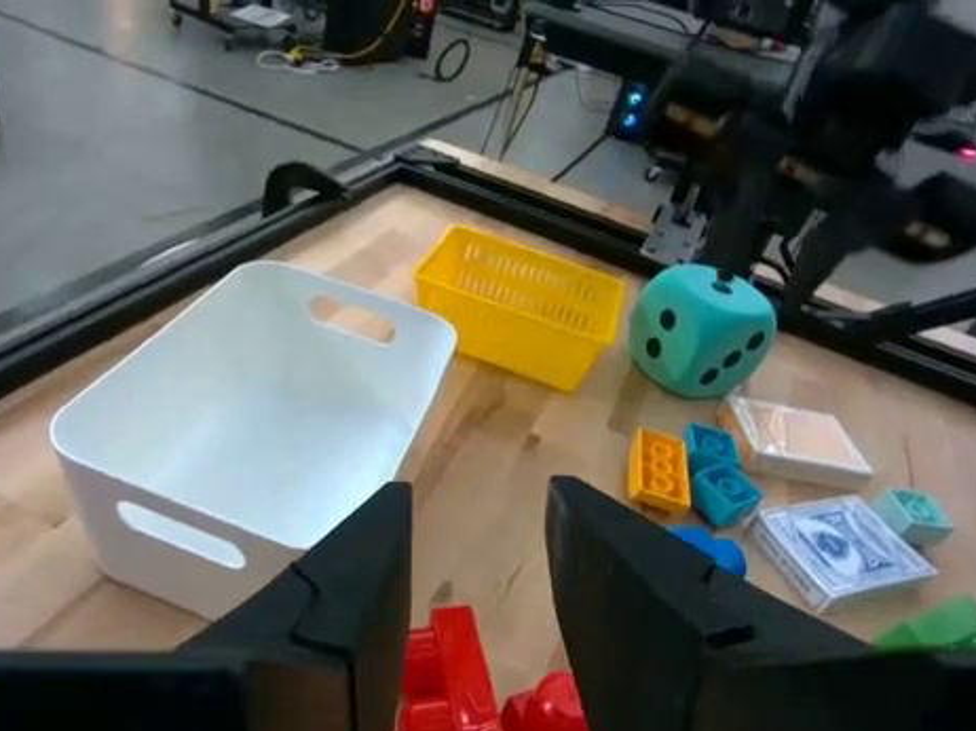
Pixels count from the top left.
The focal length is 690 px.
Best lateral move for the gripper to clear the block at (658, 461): left.
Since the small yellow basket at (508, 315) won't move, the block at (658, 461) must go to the left in the image to meet it.
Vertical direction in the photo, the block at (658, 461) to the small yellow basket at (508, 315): up.
